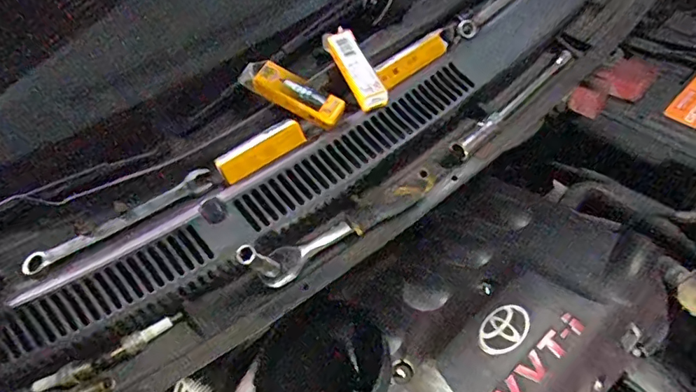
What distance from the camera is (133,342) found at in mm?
420

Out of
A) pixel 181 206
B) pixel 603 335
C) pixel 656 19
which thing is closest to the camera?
pixel 181 206

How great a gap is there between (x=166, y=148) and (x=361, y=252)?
0.734 feet

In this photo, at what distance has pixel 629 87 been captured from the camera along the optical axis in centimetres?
61.9

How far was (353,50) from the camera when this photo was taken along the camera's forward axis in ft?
1.577

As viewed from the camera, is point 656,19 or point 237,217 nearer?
point 237,217

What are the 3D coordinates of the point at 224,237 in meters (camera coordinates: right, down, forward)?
(-0.107, 0.036, 0.425)

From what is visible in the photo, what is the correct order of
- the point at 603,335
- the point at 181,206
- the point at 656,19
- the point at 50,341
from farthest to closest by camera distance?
the point at 656,19
the point at 603,335
the point at 181,206
the point at 50,341

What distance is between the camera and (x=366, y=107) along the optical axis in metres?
0.468

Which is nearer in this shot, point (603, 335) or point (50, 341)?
point (50, 341)

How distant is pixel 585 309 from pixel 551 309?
37mm

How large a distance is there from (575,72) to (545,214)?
0.609ft

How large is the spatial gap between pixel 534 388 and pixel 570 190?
290mm

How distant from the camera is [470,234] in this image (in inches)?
24.68

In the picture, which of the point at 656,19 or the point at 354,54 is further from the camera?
the point at 656,19

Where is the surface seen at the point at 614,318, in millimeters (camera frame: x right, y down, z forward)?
(289, 133, 532)

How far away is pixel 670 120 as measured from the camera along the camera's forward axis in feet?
1.996

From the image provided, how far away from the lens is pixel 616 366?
536 mm

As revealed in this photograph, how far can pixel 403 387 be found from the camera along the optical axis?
0.520 meters

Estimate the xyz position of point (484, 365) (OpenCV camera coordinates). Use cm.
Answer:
(14.0, 17.5, 50.5)

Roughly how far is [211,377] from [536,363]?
1.159ft

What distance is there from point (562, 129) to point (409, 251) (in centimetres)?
27.4

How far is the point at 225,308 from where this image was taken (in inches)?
17.19
